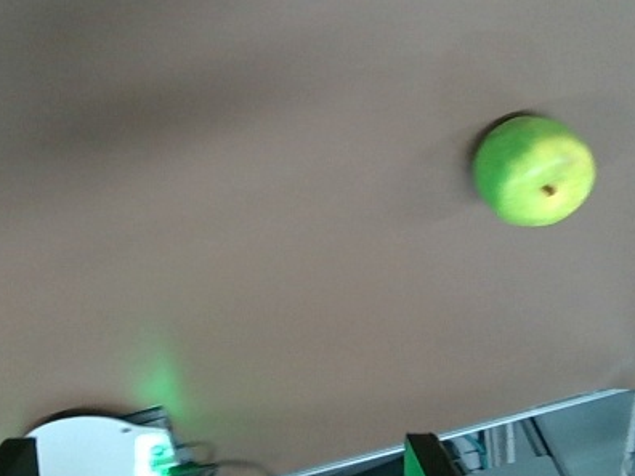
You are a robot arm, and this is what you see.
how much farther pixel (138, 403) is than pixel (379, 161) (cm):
14.5
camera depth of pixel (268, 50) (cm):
42.2
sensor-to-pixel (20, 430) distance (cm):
64.2
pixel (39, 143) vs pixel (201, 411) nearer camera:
pixel (39, 143)
